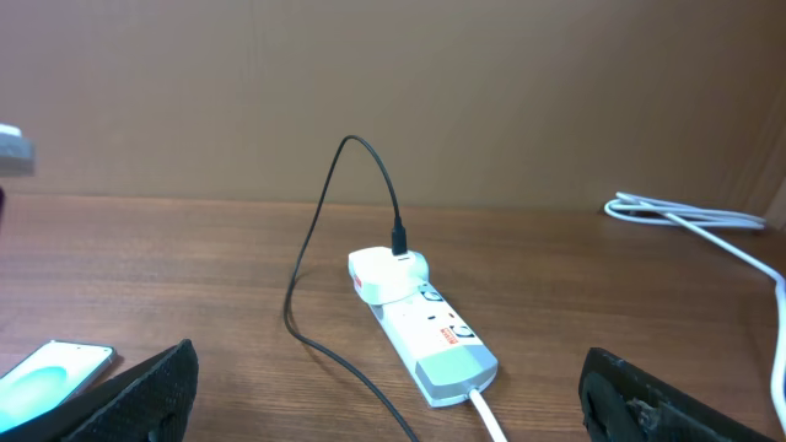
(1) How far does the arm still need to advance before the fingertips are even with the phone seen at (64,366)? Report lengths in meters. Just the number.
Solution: 0.167
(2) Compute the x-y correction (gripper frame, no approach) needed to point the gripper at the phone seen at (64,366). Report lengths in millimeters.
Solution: left by 264; down by 169
